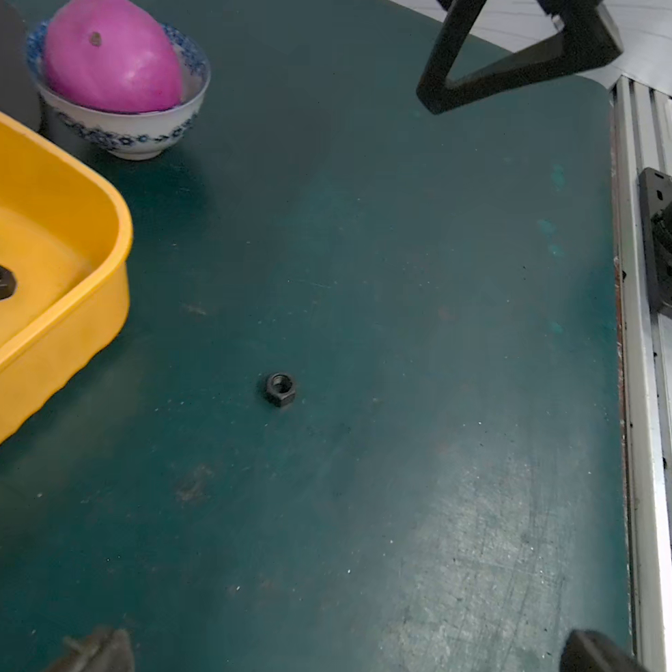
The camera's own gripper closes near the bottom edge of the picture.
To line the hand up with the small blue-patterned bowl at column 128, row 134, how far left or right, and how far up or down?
141 millimetres to the left; 96 millimetres up

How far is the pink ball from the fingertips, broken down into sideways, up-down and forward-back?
140 millimetres to the left; 135 millimetres up; 266 millimetres forward

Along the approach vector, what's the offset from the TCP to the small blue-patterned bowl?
276 millimetres

